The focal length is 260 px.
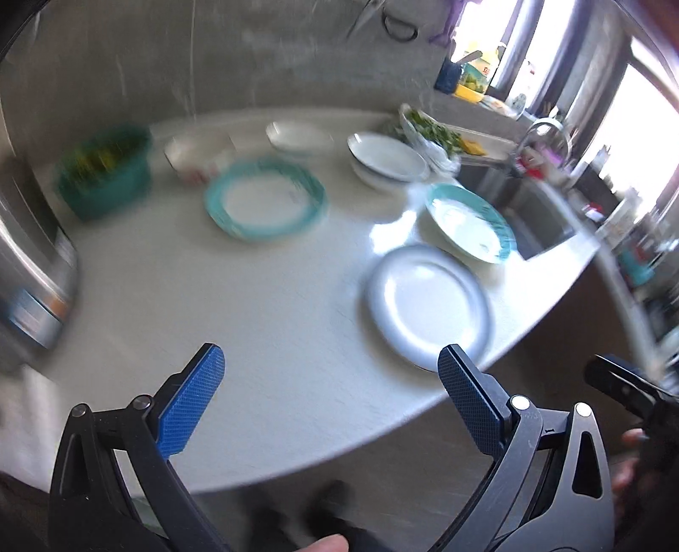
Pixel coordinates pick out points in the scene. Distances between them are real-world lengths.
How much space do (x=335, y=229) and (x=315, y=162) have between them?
8.64 inches

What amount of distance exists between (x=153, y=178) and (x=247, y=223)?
0.283 meters

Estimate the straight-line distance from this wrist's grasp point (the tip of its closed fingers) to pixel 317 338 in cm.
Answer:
23.3

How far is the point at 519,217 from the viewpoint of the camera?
1176 millimetres

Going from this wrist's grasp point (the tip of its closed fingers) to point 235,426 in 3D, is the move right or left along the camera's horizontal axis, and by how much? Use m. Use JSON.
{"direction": "left", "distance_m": 0.122}

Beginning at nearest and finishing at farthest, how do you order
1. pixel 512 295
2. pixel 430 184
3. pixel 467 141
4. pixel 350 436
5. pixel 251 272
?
pixel 350 436
pixel 251 272
pixel 512 295
pixel 430 184
pixel 467 141

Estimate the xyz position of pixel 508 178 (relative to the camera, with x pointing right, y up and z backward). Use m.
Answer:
(0.824, 0.464, -0.994)

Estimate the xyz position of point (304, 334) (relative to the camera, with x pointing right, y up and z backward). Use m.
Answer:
(-0.043, -0.081, -0.355)

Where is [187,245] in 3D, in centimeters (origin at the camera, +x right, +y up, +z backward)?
(-24.9, 5.2, -39.0)

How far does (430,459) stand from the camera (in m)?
0.856

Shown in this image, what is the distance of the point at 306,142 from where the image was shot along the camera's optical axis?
0.584 m

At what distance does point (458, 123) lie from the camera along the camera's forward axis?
764 millimetres

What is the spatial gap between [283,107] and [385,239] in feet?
1.243

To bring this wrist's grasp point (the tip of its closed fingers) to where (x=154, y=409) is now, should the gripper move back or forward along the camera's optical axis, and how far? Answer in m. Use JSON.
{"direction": "back", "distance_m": 0.068}

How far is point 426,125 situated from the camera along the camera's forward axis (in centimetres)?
65.8

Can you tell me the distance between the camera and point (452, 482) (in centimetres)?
79.7

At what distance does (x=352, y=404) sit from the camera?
314mm

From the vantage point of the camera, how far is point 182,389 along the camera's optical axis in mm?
76

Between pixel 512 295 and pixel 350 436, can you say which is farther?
pixel 512 295

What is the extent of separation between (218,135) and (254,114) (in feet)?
0.310

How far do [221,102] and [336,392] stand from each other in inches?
23.04

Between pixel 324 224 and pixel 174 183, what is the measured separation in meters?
0.342

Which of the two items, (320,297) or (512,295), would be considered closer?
(320,297)

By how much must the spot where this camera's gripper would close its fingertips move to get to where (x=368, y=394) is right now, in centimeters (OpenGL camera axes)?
(4.4, -12.4, -19.5)

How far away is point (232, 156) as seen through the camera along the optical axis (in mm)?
499

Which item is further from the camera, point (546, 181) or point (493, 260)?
point (546, 181)

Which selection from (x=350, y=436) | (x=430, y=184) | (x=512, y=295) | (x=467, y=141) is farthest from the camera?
(x=467, y=141)
